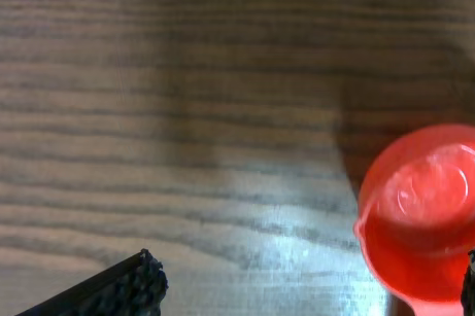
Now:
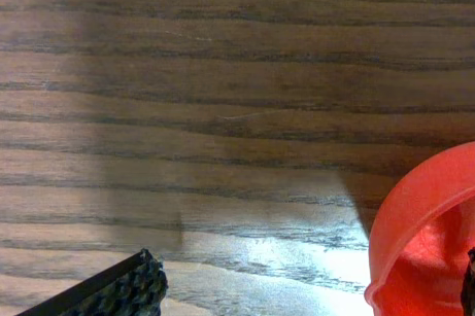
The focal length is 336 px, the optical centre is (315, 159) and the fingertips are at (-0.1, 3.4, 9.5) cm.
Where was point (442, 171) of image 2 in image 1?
[408, 149]
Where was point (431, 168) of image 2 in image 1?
[401, 148]
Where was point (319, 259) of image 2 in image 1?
[322, 222]
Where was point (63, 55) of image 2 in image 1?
[142, 69]
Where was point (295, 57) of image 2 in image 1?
[305, 71]
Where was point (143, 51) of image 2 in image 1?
[199, 67]
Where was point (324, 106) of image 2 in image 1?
[325, 105]
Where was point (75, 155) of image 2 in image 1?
[144, 141]
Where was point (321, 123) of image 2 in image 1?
[323, 117]
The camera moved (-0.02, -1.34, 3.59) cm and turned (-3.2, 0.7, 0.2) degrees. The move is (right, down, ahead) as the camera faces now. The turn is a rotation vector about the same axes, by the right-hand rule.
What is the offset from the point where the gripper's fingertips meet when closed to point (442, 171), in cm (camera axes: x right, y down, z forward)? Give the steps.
Match in image 1: (408, 149)
Lens distortion: small
Without the rotation = (408, 149) rotated by (3.2, -0.7, -0.2) degrees = (404, 130)
Parallax in y = 130 - 171 = -41 px
Pixels from centre = 130 - 159 = -29 px
Depth = (focal length * move down - pixels from centre * move ahead) / parallax = (336 * (-1.34) - (-29) * 3.59) / (-41) = (-450.24 - (-104.11)) / (-41) = -346.13 / (-41) = 8.4 cm
Right of the camera = (x - centre x) * depth / focal length = (442 - 315) * 8.4 / 336 = 3.2 cm
Down from the camera = (y - centre y) * depth / focal length = (171 - 159) * 8.4 / 336 = 0.3 cm
Offset = (right, down, depth) - fingertips = (3.2, 0.3, 8.4) - (-0.1, 3.4, 9.5) = (3.3, -3.1, -1.1) cm
If I closed now, would that point be between the fingertips? no
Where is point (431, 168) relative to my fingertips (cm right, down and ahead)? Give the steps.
Match in image 1: (401, 148)
Lens distortion: small
Without the rotation = (401, 148) rotated by (3.2, -0.7, -0.2) degrees = (397, 129)
Parallax in y = 129 - 168 = -39 px
Pixels from centre = 129 - 159 = -30 px
Depth = (focal length * move down - pixels from centre * move ahead) / parallax = (336 * (-1.34) - (-30) * 3.59) / (-39) = (-450.24 - (-107.7)) / (-39) = -342.54 / (-39) = 8.8 cm
Right of the camera = (x - centre x) * depth / focal length = (431 - 315) * 8.8 / 336 = 3.0 cm
Down from the camera = (y - centre y) * depth / focal length = (168 - 159) * 8.8 / 336 = 0.2 cm
Offset = (right, down, depth) - fingertips = (3.0, 0.2, 8.8) - (-0.1, 3.4, 9.5) = (3.1, -3.2, -0.7) cm
If I closed now, would that point be between the fingertips? no
